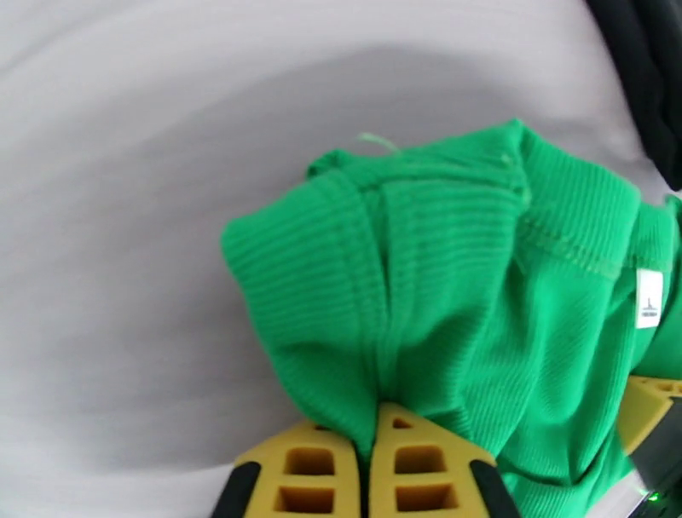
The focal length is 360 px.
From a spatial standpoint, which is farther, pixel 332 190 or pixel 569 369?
pixel 569 369

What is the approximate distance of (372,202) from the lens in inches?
2.62

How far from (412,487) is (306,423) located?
0.103ft

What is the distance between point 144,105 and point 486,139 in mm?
83

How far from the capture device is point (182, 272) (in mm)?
76

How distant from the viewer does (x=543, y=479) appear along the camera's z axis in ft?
0.321

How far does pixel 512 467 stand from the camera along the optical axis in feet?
0.324

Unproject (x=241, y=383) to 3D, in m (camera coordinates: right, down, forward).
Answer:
(-0.028, 0.033, 0.083)

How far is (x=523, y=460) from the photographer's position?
0.098m

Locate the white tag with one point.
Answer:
(648, 299)

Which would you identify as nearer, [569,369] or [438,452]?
[438,452]

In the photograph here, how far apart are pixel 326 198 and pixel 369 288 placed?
0.060ft

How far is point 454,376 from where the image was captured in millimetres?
78

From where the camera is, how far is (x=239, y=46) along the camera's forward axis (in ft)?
0.245

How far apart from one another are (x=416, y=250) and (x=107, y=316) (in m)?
0.074

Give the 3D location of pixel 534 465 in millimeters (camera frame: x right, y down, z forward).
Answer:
(66, 77, 98)

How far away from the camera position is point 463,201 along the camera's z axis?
0.069 m
